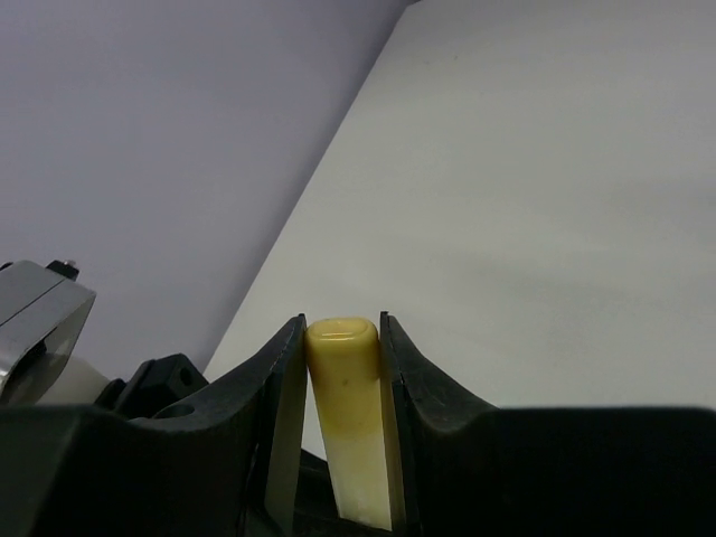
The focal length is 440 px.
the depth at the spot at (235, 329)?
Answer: Approximately 0.587 meters.
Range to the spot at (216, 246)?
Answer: 0.612 meters.
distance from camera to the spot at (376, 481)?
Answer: Close to 0.164 meters.
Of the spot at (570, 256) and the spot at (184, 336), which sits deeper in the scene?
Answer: I'd go with the spot at (184, 336).
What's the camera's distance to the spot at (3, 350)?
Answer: 0.104 meters or so.
